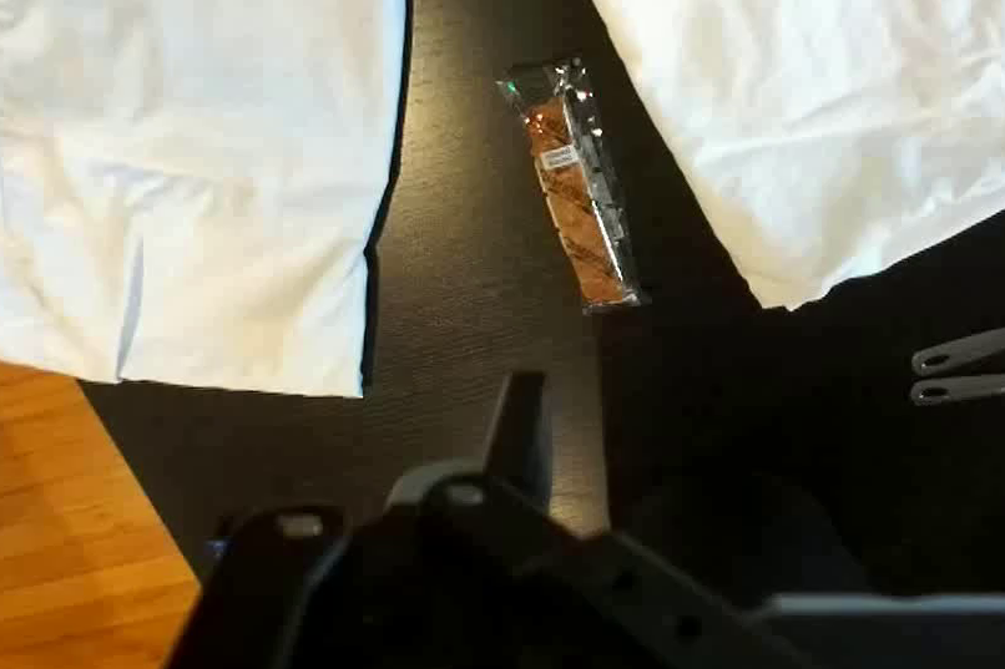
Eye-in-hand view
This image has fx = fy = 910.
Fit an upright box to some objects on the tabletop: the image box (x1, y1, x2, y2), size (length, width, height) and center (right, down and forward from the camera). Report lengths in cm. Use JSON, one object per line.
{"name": "wrapped brown snack bar", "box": [498, 57, 642, 311], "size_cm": [15.0, 4.6, 2.0], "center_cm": [4.6, -8.8, 54.7]}

